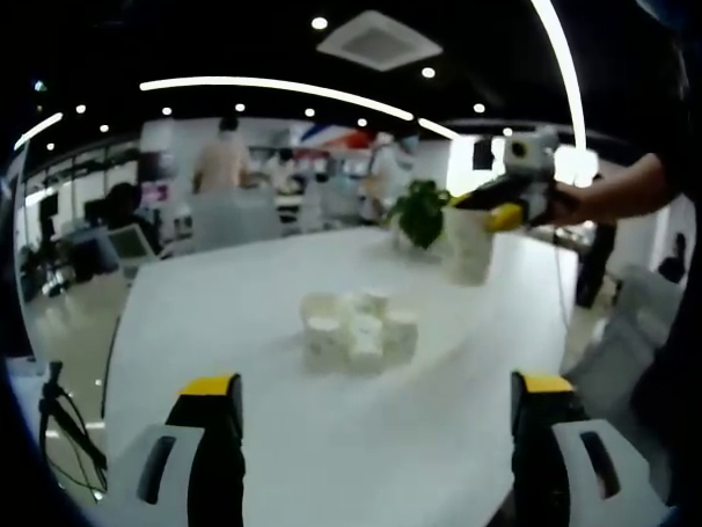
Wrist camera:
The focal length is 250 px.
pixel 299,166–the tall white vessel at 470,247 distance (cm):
540
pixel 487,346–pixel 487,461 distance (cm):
27
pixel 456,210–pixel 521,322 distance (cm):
44
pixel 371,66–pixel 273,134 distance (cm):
310
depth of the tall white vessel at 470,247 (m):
0.24
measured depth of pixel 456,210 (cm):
25
